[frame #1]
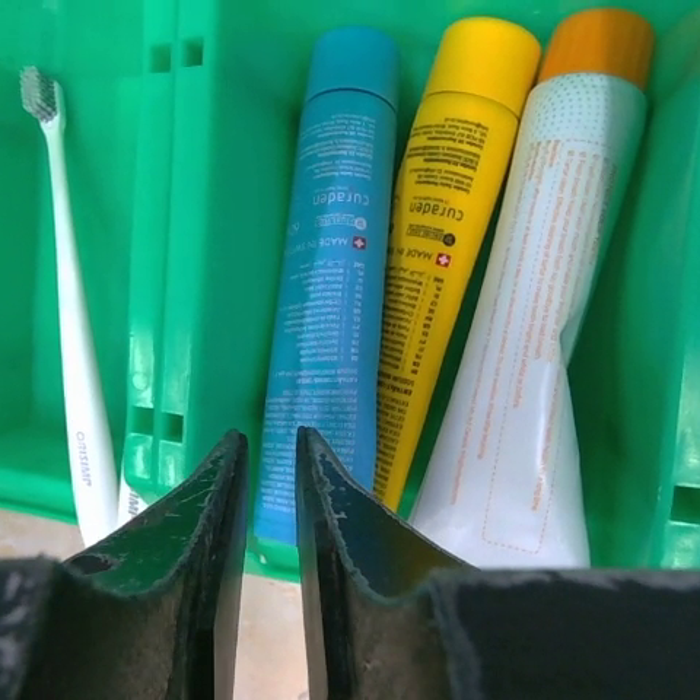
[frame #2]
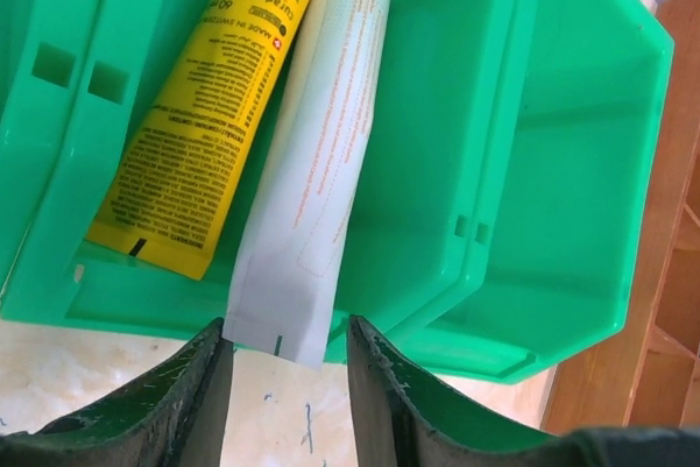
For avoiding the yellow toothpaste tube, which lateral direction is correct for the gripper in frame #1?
left

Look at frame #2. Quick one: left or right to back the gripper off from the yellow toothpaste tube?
right

